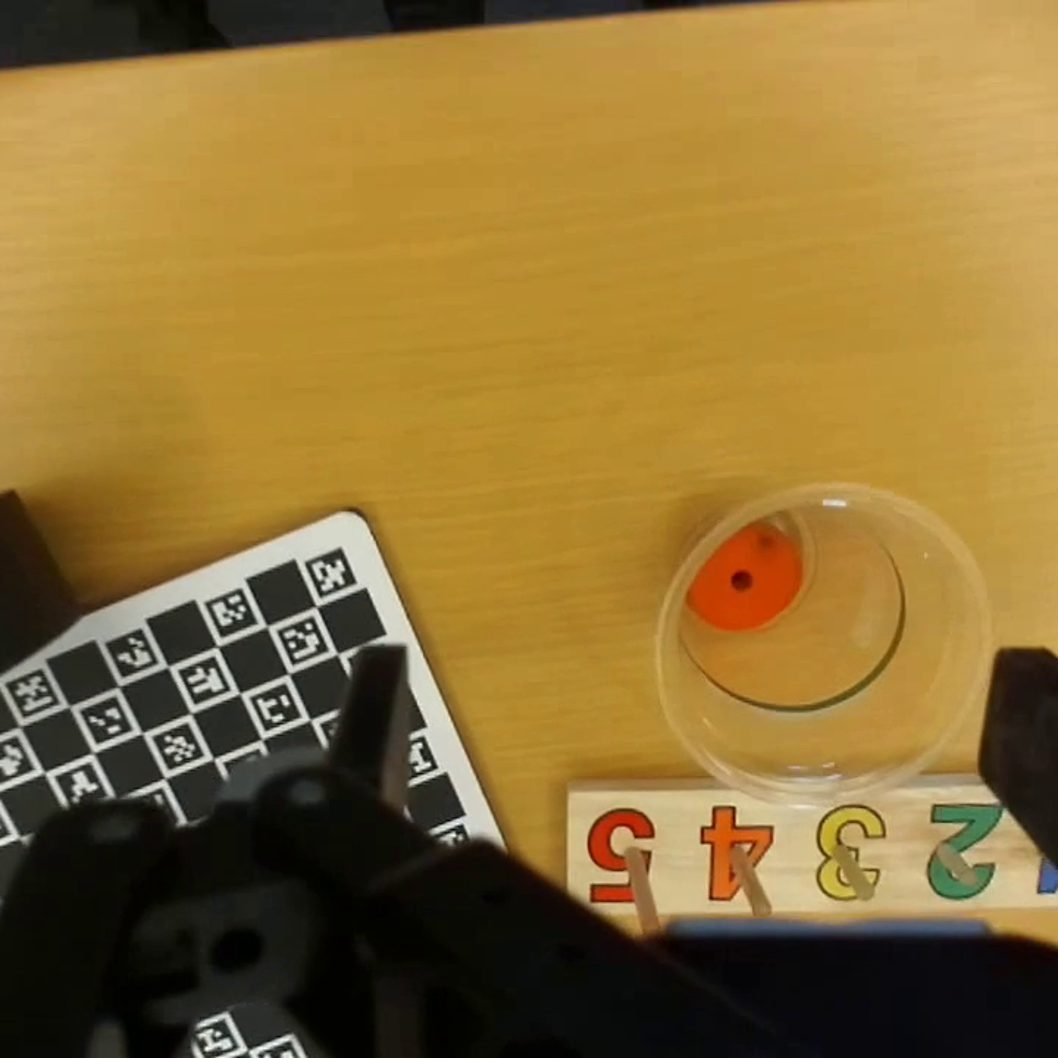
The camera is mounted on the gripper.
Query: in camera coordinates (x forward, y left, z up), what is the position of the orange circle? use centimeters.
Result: (39.8, -9.1, -1.8)
